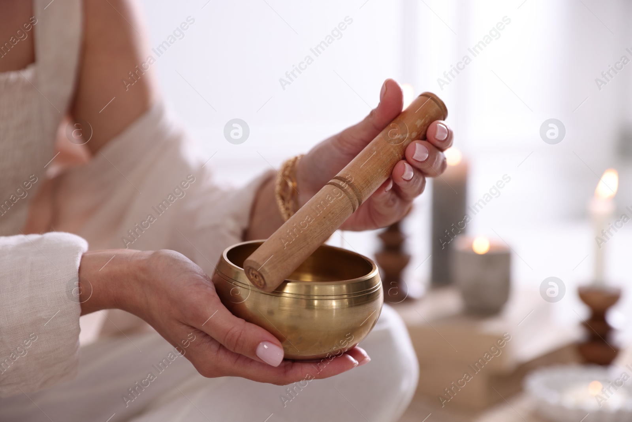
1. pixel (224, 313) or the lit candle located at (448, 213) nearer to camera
Pixel (224, 313)
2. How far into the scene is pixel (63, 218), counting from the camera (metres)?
Approx. 0.867 meters
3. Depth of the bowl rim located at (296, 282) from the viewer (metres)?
Approx. 0.532 meters
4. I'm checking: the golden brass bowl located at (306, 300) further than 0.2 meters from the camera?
Yep
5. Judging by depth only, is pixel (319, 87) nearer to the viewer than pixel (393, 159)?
Nope
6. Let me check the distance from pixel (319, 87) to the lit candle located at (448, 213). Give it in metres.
Approx. 0.402 meters
